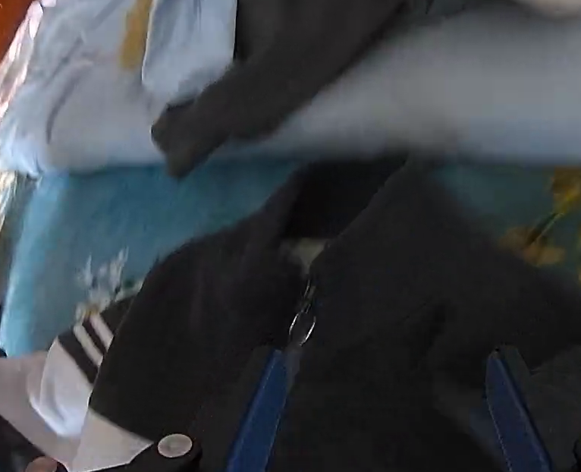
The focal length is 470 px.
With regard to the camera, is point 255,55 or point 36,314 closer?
point 255,55

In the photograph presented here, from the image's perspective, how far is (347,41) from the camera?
25.3cm

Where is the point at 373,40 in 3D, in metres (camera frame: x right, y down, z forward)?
(0.047, -0.119, 0.261)

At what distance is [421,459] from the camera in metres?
0.18

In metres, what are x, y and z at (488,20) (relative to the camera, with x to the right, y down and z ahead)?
(0.113, -0.130, 0.237)

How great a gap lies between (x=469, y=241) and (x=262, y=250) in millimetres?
108

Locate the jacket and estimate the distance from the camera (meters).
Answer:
(384, 293), 0.209 meters

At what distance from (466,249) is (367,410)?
86 mm

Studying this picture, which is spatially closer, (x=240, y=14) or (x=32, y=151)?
(x=240, y=14)

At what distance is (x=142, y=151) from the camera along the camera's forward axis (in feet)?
1.25

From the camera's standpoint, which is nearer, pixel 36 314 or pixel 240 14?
pixel 240 14

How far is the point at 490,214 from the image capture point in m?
0.23

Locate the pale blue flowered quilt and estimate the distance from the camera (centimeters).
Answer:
[536, 95], 20.8 centimeters

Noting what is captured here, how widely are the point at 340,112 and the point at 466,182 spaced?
0.275ft

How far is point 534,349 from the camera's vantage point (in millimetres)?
170

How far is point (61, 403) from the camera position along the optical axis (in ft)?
0.99

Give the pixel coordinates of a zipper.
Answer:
(301, 316)

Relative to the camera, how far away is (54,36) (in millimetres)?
547

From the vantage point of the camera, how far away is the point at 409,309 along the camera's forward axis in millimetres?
200
